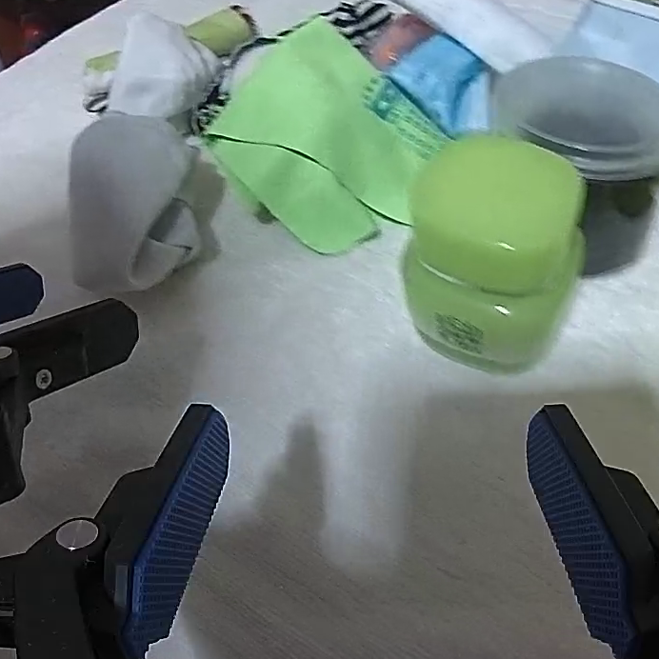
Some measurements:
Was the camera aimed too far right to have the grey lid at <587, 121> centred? no
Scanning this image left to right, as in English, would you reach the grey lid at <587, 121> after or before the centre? after
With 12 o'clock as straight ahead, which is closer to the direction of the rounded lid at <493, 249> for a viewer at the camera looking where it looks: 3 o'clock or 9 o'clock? 3 o'clock
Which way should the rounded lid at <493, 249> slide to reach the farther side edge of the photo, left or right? left
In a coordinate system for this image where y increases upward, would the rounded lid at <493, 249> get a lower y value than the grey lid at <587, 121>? yes
